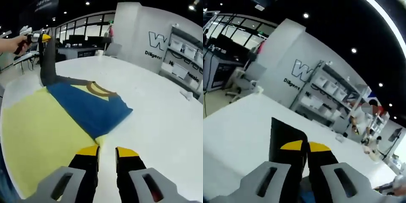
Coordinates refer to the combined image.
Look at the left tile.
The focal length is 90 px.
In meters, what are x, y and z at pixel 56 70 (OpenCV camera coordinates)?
(-0.306, -0.213, 0.528)

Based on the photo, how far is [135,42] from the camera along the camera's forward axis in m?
2.03

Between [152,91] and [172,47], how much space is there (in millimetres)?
1709

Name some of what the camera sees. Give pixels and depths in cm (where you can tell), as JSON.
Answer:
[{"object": "broad white table", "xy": [168, 122], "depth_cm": 25.5}, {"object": "pale wall", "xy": [134, 29]}]

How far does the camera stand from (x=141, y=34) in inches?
71.14

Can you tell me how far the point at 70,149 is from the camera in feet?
0.55

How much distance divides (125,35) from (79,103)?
2608 millimetres

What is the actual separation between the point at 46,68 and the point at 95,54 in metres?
2.29

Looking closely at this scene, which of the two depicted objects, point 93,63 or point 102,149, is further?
point 93,63

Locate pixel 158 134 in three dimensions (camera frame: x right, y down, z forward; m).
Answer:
(0.170, 0.098, 0.215)

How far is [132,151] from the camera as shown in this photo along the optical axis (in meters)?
0.09

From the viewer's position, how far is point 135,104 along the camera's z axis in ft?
1.05

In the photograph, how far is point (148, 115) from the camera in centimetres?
27.8

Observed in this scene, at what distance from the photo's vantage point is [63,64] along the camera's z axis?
0.65 meters

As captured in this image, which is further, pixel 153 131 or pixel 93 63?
pixel 93 63

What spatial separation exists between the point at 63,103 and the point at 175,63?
2.25 meters

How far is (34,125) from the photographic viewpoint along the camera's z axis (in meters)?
0.19
